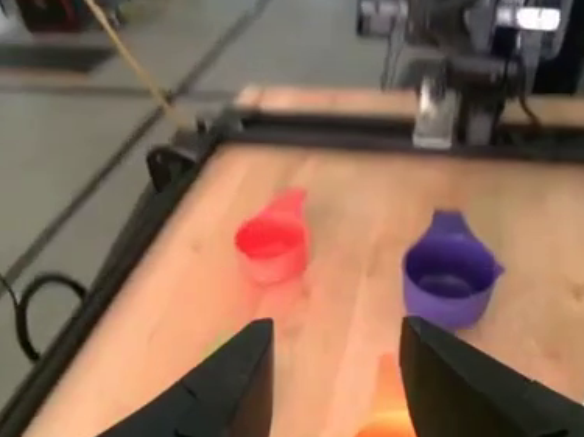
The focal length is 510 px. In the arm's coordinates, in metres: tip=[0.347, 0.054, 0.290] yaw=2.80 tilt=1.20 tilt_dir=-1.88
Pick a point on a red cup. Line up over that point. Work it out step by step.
Red cup: pixel (270, 238)
Where the gripper would land: below the picture
Error right in the picture ≈ -0.070 m
Error up in the picture ≈ 0.351 m
Picture right, in the arm's axes = (cos(yaw), sin(yaw)) = (cos(2.80), sin(2.80)) = (-0.942, 0.335)
Picture up, in the arm's axes = (-sin(yaw), cos(yaw)) = (-0.335, -0.942)
Move = error right × picture right + error up × picture up = -0.070 × (-0.942, 0.335) + 0.351 × (-0.335, -0.942) = (-0.052, -0.354) m
Target = tip + move = (0.347, 0.054) + (-0.052, -0.354) = (0.295, -0.300) m
Distance to move = √((-0.052)² + (-0.354)²) = 0.358 m
Already lined up (within 0.02 m)? 0.358 ≥ 0.02, so no
